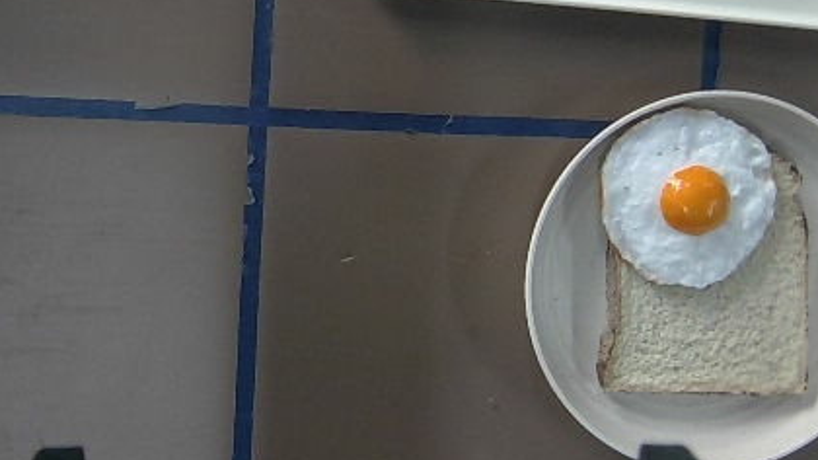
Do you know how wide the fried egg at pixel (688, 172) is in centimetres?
8.8 centimeters
